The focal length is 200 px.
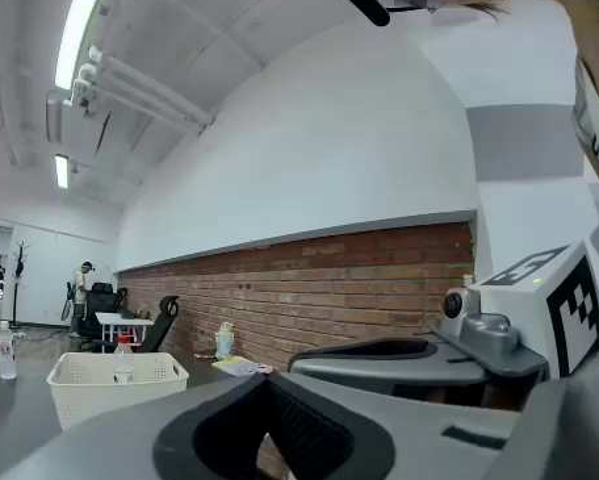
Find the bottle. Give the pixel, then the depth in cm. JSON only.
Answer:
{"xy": [125, 346], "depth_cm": 36.3}

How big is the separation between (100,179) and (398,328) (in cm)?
504.2

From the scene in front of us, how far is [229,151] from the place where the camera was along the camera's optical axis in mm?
1438

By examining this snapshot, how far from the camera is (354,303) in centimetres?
80.8

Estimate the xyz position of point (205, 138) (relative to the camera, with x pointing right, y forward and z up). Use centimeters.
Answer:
(-88.7, 179.2, 104.8)

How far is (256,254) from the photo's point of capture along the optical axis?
116.8 centimetres

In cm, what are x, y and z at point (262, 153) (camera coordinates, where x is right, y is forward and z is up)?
(-21.7, 120.6, 54.5)

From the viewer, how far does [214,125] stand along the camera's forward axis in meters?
1.76

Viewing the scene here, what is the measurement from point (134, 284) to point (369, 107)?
11.785ft

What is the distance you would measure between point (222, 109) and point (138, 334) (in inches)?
101.79

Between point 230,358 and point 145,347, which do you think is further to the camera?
point 145,347

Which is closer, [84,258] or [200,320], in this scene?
[200,320]

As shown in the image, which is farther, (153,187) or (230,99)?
(153,187)

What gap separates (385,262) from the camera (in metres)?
0.80

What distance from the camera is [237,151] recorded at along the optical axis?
4.513 ft

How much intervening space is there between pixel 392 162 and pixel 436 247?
0.36 metres

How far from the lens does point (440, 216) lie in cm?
65.2

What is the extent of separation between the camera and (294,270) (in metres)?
1.00
